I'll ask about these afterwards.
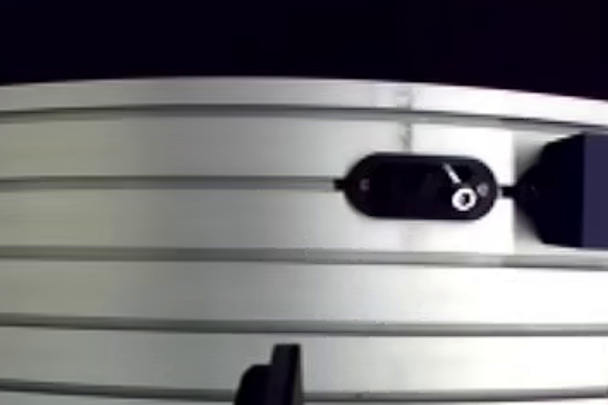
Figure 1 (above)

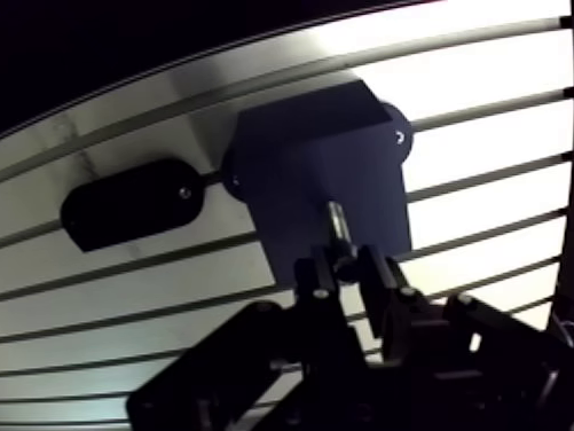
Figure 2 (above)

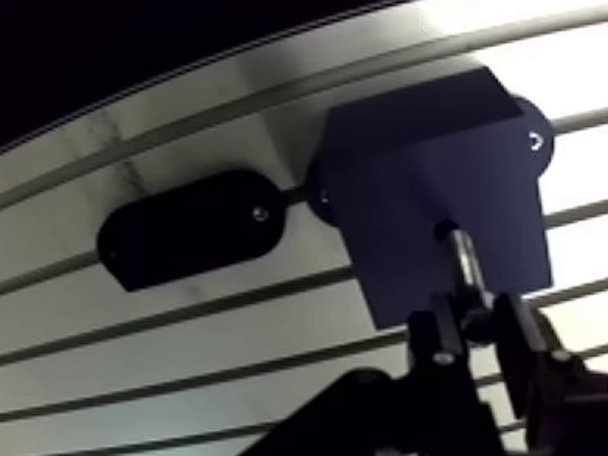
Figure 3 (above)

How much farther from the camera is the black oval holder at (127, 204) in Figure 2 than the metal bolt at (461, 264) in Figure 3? 8.0cm
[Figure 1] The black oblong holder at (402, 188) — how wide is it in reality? About 4.4cm
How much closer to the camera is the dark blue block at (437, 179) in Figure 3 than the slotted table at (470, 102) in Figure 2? 4.0cm
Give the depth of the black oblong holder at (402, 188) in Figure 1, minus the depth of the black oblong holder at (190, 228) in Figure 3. 16.4cm
